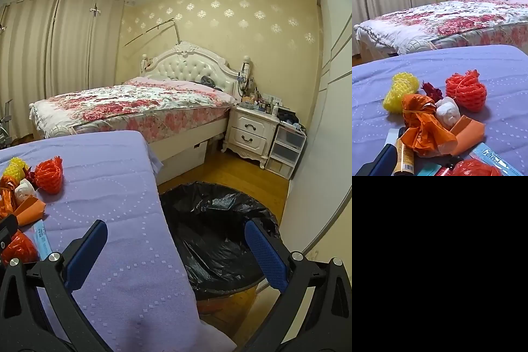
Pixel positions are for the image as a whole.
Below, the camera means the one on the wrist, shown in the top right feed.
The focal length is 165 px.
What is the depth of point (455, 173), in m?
0.132
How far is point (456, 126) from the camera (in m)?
0.195
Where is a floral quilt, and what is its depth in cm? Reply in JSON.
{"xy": [461, 22], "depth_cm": 73.4}
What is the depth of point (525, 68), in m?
0.344
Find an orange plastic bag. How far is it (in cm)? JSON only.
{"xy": [426, 129], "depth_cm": 17.5}
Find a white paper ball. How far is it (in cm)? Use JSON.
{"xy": [448, 113], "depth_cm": 19.1}
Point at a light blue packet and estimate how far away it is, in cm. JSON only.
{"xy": [506, 170], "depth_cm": 15.9}
